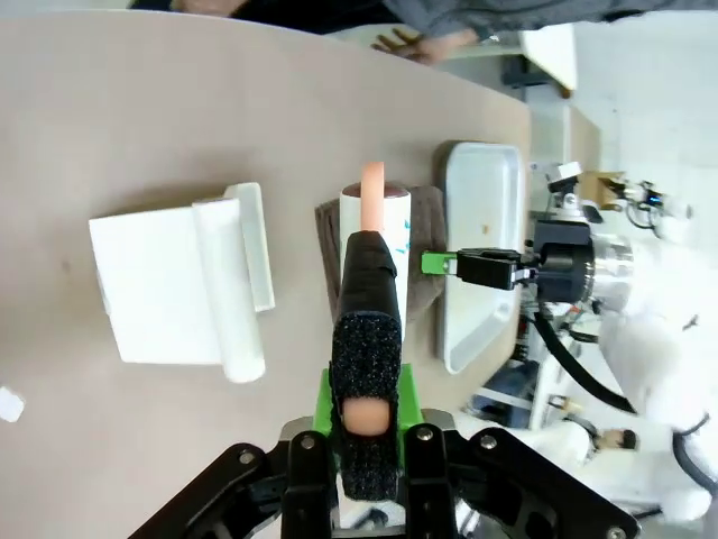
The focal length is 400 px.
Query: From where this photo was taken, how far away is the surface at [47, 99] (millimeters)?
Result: 176 mm.
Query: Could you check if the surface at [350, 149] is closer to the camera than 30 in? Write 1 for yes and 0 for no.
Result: 1
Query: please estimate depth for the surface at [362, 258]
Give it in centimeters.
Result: 13.4 cm.
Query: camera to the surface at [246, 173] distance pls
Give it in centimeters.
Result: 31.4 cm.
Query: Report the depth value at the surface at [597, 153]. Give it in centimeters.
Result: 248.1 cm.
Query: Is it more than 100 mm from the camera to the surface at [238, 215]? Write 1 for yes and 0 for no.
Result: 1
